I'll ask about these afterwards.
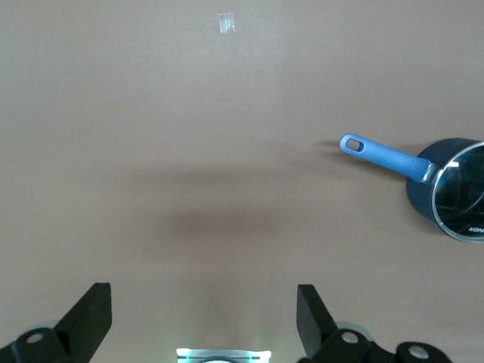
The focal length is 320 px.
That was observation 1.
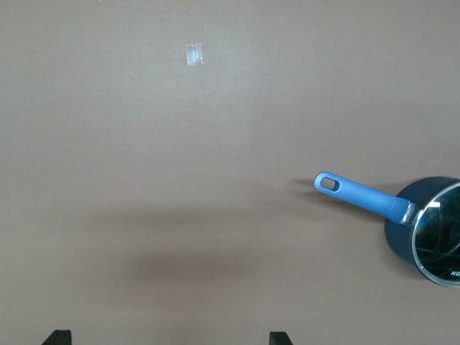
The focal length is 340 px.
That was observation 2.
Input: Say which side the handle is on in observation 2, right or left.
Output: right
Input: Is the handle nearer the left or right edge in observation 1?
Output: right
